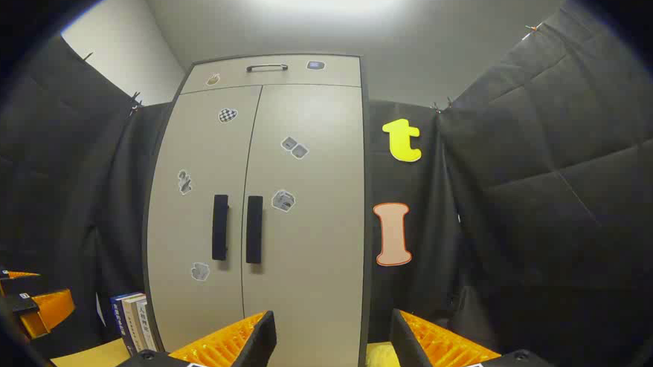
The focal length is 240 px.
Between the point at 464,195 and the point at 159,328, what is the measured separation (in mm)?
1131

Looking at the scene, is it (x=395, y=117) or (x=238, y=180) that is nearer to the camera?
(x=238, y=180)

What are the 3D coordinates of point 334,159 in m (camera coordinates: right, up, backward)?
(0.017, 0.060, -0.516)

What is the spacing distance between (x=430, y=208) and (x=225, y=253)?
97.7 centimetres

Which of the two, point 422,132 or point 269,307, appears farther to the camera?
point 422,132

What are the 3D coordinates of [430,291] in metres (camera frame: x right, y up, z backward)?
(0.515, -0.588, -0.977)

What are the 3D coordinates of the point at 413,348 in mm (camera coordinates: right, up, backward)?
(42, -88, -83)

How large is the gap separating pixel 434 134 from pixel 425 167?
21.3 centimetres

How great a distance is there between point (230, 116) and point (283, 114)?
13.6cm

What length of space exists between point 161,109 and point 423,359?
163.1 cm

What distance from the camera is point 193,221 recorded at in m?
0.472

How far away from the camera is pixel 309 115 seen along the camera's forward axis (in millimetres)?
549

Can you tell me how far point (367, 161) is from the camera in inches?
20.22

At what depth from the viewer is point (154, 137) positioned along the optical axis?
1.098 metres

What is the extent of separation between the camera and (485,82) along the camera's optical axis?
0.725 meters

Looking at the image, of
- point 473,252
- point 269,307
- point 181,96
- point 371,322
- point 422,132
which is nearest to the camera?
point 269,307

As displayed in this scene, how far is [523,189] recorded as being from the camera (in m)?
0.512

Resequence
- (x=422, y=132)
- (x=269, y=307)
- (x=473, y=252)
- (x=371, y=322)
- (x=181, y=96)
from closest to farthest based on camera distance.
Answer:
(x=269, y=307) < (x=181, y=96) < (x=473, y=252) < (x=371, y=322) < (x=422, y=132)

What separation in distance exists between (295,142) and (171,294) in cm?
50.9

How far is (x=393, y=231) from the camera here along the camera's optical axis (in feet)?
3.678

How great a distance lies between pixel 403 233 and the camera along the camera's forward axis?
1.116 meters

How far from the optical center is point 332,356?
0.400m

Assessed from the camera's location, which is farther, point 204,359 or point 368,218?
point 368,218
